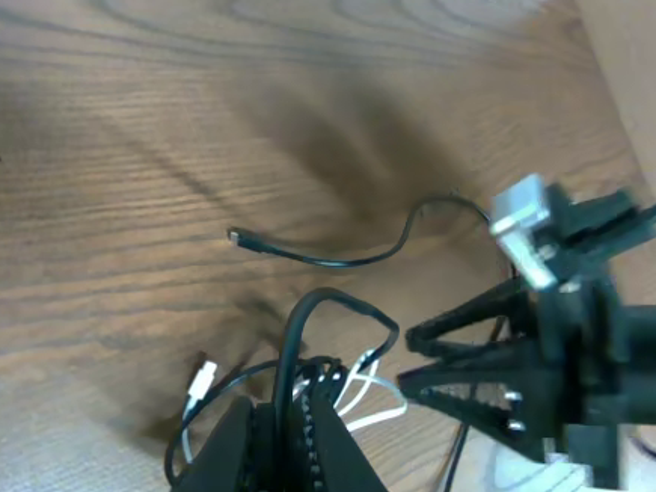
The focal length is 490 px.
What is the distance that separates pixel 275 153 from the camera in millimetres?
393

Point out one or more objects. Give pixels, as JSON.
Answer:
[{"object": "black cable", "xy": [321, 293]}]

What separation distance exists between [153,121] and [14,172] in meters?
0.099

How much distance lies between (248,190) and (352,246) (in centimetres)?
10.3

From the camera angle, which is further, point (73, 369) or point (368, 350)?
point (368, 350)

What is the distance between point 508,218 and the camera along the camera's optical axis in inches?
8.86

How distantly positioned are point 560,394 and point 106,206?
0.272 meters

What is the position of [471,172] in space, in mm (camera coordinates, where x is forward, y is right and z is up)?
(548, 153, 79)

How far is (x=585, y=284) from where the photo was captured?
227mm

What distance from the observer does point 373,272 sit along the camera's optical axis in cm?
42.4

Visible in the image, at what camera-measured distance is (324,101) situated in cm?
44.2

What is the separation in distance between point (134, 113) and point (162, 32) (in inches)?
2.95

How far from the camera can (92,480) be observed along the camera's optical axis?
258mm

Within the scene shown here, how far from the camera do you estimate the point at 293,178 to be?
398 millimetres

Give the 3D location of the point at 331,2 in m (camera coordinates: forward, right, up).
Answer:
(0.480, 0.002, 0.237)

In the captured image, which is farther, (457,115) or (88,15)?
(457,115)

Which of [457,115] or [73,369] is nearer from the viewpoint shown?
[73,369]

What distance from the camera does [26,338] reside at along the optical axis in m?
0.255
